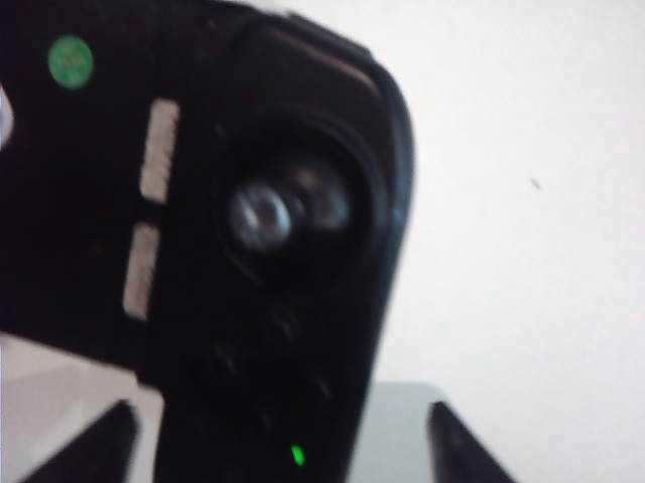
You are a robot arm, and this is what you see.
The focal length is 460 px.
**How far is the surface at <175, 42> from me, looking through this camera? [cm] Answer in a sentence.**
Measured from the camera, the surface at <175, 42> is 8.2 centimetres away.

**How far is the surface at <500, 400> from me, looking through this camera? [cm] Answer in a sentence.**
Measured from the camera, the surface at <500, 400> is 12.4 centimetres away.

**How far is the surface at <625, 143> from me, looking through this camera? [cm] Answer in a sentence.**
Measured from the camera, the surface at <625, 143> is 10.3 centimetres away.

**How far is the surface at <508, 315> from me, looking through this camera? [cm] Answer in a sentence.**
Measured from the camera, the surface at <508, 315> is 11.7 centimetres away.

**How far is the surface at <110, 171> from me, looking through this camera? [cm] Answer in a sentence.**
Measured from the camera, the surface at <110, 171> is 8.9 centimetres away.

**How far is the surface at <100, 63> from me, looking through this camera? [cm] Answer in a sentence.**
Measured from the camera, the surface at <100, 63> is 8.6 centimetres away.

